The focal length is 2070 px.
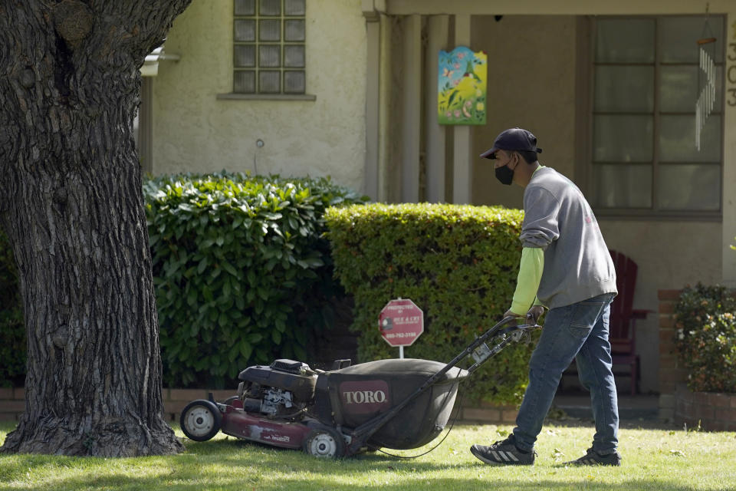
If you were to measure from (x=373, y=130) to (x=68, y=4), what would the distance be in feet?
29.2

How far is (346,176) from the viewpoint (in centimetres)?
2030

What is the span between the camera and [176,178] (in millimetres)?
18734

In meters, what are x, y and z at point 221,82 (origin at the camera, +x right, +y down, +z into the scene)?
(-1.47, -1.63, 20.64)

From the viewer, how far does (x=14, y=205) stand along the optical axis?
11.9 metres

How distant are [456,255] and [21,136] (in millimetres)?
5235

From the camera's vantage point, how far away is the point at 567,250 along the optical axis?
37.8ft

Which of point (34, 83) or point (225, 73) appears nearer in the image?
point (34, 83)

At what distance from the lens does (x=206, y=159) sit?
20719mm

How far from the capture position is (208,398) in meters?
12.8

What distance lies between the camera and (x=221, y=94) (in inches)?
810

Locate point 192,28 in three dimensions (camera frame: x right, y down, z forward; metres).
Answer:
(-1.75, -2.17, 20.67)

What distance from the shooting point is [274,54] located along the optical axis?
2052cm

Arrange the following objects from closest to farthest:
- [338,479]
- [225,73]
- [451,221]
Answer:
[338,479], [451,221], [225,73]

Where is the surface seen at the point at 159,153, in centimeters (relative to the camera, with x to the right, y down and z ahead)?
(-211, -93, 2094)

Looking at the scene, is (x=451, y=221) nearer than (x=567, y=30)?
Yes

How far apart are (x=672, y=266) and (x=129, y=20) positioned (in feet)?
38.5

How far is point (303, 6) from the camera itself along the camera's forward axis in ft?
67.0

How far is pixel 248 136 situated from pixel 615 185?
4452mm

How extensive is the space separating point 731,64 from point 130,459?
901 cm

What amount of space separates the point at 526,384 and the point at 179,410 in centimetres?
288

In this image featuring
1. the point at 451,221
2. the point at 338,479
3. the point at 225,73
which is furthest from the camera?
the point at 225,73

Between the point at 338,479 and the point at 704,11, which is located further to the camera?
the point at 704,11
